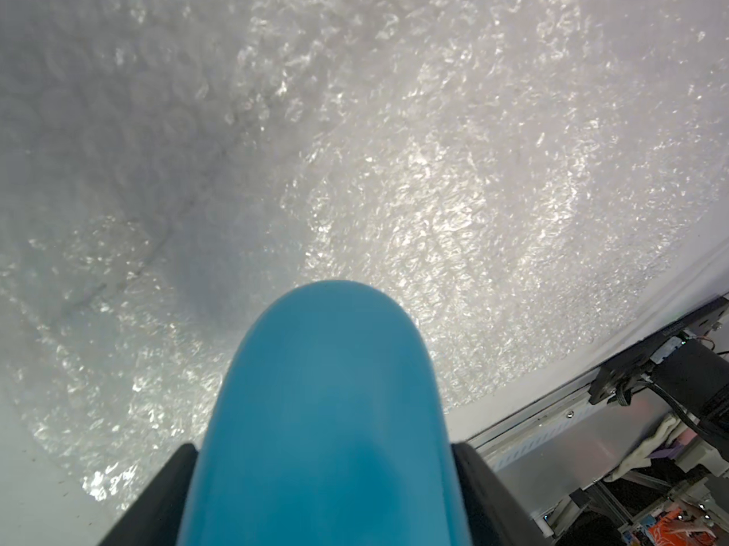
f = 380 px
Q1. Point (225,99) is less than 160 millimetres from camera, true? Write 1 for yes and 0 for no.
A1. 1

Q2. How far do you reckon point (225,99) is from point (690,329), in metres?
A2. 0.556 metres.

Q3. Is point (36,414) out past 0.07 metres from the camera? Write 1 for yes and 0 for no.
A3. 1

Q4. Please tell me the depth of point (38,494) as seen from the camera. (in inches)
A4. 6.3 inches.

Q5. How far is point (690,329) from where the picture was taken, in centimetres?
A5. 47.3 centimetres.

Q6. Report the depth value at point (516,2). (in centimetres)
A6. 13.3 centimetres.

